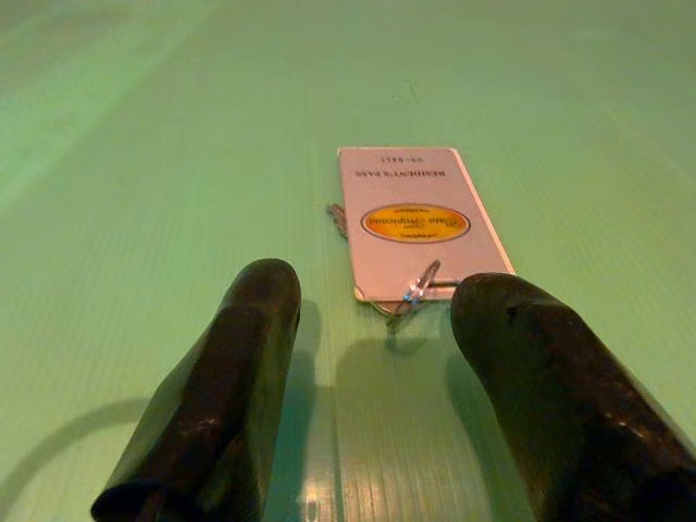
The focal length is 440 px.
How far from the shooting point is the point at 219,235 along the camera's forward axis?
0.151 meters

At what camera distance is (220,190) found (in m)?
0.166

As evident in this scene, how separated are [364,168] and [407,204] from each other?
26mm

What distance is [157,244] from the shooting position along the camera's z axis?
149 millimetres

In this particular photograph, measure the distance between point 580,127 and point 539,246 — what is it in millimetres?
91

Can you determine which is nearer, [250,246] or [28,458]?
[28,458]

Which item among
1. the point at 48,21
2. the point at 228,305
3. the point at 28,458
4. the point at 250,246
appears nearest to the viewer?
the point at 228,305

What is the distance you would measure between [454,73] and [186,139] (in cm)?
14.4

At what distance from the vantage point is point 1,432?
0.349 feet

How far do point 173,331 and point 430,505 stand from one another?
3.18 inches

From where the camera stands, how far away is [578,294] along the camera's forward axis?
0.453 feet

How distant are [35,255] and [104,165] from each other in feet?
0.158

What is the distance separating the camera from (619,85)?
23.7cm

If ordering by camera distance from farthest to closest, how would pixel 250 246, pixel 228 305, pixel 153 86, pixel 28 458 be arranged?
pixel 153 86 → pixel 250 246 → pixel 28 458 → pixel 228 305

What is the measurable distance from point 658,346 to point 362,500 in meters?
0.095

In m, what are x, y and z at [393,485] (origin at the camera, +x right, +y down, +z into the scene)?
(0.010, 0.051, 0.097)

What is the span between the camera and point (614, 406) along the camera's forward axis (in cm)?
5.9

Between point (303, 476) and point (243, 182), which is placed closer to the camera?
point (303, 476)

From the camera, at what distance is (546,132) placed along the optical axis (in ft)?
0.665

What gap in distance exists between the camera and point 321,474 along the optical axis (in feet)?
0.326

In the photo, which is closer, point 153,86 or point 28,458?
point 28,458

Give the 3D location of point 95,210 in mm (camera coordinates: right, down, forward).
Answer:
(-93, -17, 161)

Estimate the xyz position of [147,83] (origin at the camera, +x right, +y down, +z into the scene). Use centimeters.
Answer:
(-10.4, -9.0, 22.6)
